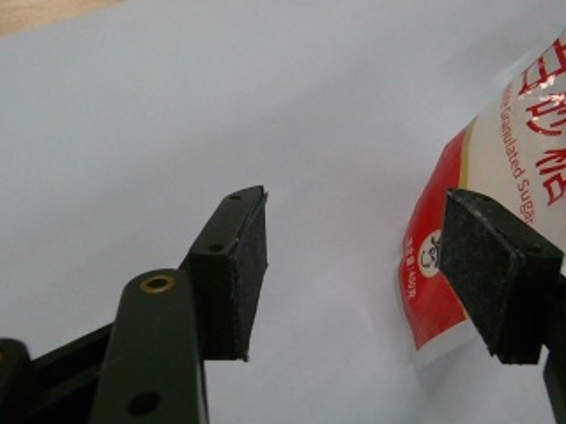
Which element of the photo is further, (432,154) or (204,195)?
(432,154)

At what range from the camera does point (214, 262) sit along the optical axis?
76 mm

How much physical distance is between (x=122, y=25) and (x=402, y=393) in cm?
29.8

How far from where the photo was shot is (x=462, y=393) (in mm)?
174

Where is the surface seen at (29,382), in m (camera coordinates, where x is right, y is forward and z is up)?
(-0.038, 0.061, -0.026)

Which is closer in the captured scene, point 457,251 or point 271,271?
point 457,251

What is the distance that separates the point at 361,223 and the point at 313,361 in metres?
0.08

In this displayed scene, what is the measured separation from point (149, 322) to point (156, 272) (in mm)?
15

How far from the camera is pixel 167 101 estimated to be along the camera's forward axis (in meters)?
0.25

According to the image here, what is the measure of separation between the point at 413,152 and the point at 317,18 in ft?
0.49

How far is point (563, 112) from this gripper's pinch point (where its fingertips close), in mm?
88

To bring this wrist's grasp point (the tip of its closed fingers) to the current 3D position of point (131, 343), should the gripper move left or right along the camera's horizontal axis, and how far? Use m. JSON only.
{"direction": "left", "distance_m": 0.042}

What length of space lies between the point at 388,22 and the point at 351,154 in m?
0.16

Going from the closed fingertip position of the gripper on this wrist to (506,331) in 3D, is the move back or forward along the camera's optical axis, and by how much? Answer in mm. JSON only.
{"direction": "back", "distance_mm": 37}

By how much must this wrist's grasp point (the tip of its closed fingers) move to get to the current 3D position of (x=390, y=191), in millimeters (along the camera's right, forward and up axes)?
(46, 121, 15)

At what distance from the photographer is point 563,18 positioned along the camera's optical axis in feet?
1.20

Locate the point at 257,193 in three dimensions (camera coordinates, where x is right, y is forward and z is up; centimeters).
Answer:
(-0.7, 10.7, 0.5)

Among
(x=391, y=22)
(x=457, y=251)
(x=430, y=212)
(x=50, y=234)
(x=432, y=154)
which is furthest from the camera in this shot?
(x=391, y=22)

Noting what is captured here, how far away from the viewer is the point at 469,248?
87mm

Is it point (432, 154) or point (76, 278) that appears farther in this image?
point (432, 154)

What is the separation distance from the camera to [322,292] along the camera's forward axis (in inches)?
7.63

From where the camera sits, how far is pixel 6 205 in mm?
203

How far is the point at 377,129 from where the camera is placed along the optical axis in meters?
0.26

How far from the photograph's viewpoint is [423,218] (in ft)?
0.59

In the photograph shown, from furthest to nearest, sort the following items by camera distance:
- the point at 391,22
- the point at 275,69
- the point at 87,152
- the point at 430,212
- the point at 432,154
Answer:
the point at 391,22 > the point at 275,69 > the point at 432,154 > the point at 87,152 > the point at 430,212

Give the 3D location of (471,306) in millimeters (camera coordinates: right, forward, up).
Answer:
(44, 86, -22)

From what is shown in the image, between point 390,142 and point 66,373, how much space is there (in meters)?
0.23
